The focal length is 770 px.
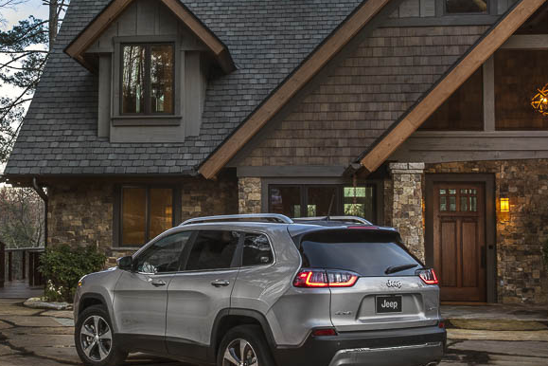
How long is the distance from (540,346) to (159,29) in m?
9.86

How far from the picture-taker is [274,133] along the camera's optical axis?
14.9m

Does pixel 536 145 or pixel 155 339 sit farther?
pixel 536 145

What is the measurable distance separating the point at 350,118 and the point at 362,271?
8814 mm

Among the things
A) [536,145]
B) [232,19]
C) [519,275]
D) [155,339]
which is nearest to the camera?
[155,339]

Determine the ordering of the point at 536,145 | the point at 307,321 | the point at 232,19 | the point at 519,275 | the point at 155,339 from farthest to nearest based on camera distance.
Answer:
the point at 232,19
the point at 519,275
the point at 536,145
the point at 155,339
the point at 307,321

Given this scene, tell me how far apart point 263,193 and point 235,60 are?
445cm

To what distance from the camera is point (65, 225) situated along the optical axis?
53.5 ft

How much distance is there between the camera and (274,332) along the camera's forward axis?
632 centimetres

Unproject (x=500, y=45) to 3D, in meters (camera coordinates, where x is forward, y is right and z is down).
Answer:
(12.69, 3.56, -2.19)

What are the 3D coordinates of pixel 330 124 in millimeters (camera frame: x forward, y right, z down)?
(15008, 1074, -1120)

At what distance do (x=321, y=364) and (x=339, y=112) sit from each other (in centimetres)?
936

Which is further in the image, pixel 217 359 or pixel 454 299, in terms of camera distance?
pixel 454 299

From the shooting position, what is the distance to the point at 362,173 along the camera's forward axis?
1428cm

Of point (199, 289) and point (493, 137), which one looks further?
point (493, 137)

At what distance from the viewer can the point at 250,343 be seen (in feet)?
21.4

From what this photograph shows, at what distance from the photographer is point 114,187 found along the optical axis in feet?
53.5

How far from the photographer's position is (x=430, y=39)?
50.3 feet

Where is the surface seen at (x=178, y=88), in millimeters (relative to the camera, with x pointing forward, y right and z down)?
(16521, -2067, -2037)

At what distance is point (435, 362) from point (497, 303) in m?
9.38

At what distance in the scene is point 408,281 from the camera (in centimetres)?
670

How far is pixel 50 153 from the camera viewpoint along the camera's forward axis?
16.2 m

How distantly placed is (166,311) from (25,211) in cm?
3405
